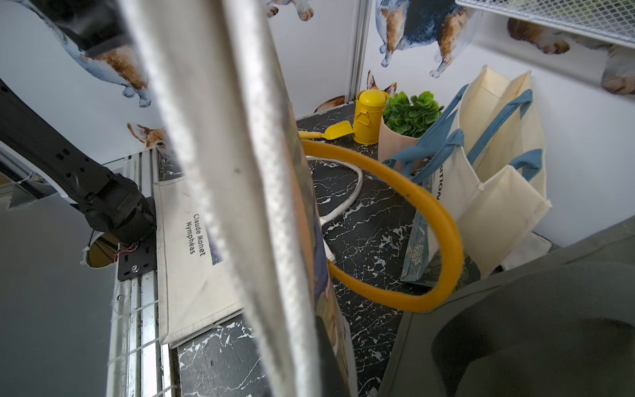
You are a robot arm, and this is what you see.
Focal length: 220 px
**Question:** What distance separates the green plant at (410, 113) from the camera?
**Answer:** 18.9 in

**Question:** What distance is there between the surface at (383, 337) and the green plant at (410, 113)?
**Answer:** 16.3 in

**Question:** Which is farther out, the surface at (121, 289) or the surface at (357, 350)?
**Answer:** The surface at (121, 289)

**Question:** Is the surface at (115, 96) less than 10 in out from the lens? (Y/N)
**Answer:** N

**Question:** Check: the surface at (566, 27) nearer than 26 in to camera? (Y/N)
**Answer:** Y

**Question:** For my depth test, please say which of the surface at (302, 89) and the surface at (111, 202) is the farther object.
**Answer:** The surface at (302, 89)

